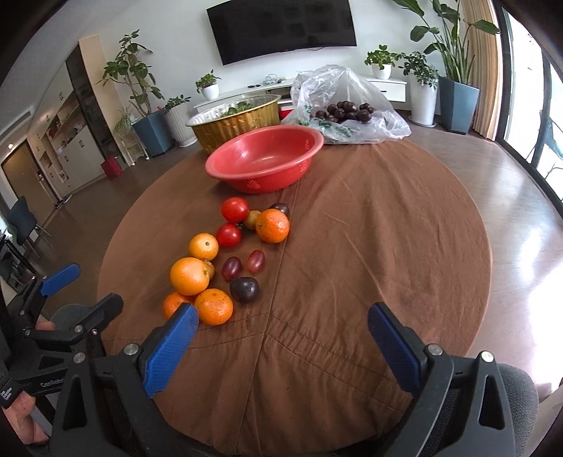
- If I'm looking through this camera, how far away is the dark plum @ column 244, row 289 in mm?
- 199 mm.
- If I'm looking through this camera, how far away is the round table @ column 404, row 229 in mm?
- 232 mm.
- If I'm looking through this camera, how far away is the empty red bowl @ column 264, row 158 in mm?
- 397 mm.
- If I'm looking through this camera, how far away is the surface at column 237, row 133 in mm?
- 409 mm.
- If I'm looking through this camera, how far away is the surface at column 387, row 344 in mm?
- 82 mm.
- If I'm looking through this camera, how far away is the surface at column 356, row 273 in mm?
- 208 mm.
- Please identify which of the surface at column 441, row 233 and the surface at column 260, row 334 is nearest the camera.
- The surface at column 260, row 334.
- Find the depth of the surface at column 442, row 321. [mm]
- 151 mm.
